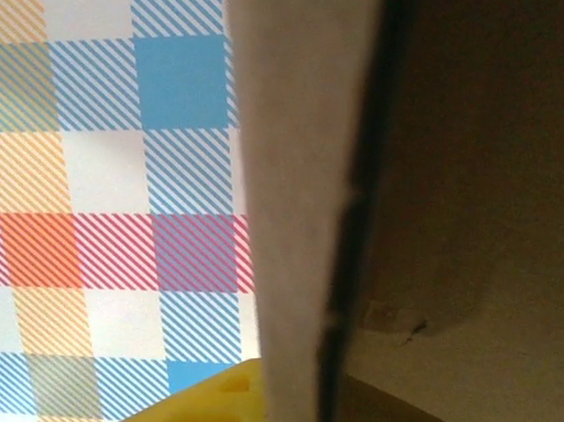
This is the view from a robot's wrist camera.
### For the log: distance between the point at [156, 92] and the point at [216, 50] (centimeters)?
7.2 centimeters

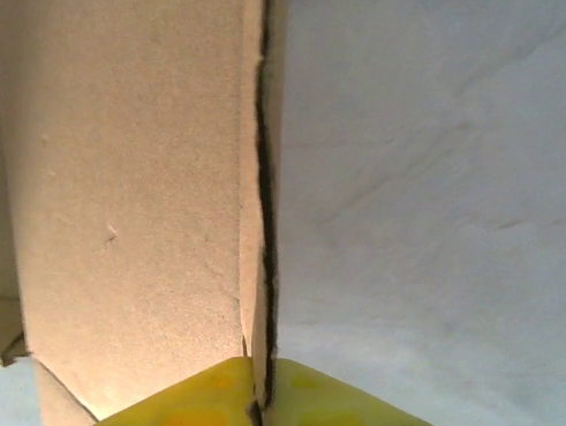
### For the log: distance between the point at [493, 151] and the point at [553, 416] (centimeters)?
14.7 centimeters

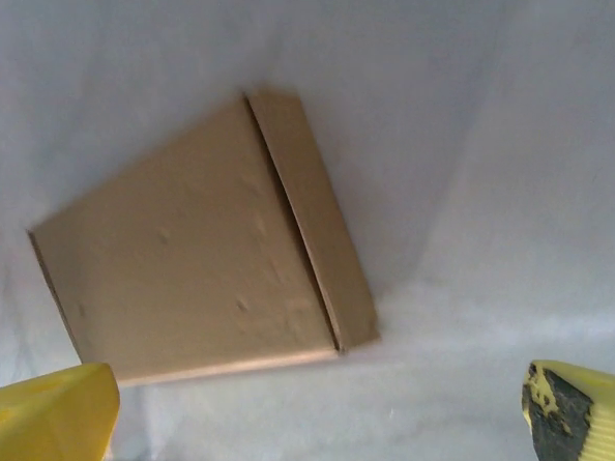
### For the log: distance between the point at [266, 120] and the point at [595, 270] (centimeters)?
19.2 centimeters

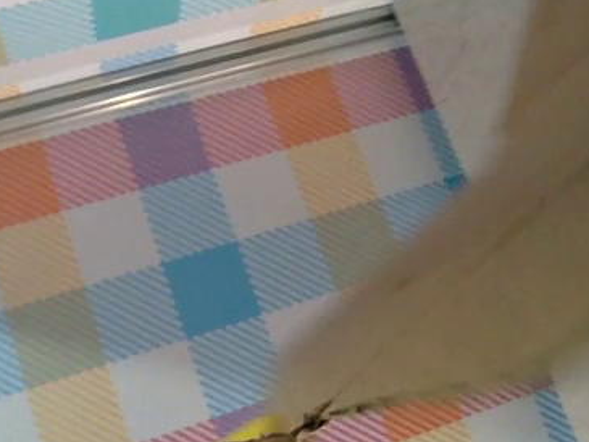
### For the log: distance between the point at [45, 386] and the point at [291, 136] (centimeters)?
39.2 centimeters

